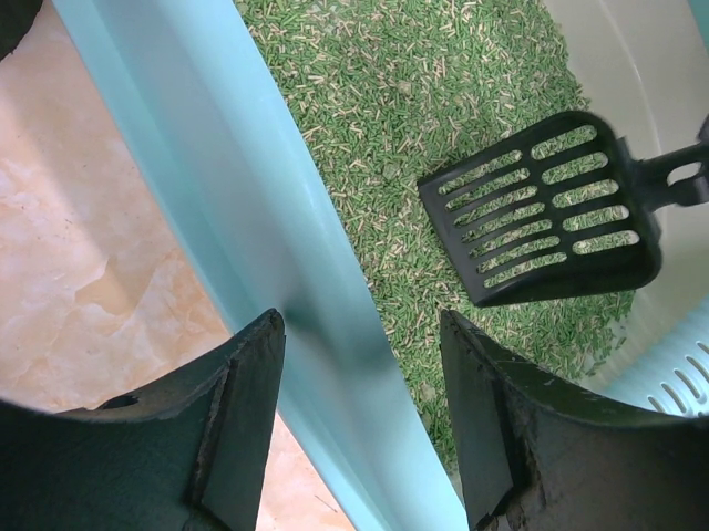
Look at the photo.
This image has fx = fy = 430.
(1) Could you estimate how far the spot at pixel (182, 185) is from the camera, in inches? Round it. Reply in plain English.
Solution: The spot at pixel (182, 185) sits 7 inches from the camera.
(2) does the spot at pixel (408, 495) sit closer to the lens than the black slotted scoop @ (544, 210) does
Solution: yes
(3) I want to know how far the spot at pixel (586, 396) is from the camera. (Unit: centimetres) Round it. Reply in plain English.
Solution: The depth of the spot at pixel (586, 396) is 8 centimetres.
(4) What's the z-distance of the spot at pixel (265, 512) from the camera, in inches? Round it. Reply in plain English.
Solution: The z-distance from the camera to the spot at pixel (265, 512) is 10 inches.
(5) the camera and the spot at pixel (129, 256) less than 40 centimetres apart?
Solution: yes
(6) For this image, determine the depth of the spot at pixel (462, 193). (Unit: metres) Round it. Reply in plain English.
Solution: The depth of the spot at pixel (462, 193) is 0.26 metres.
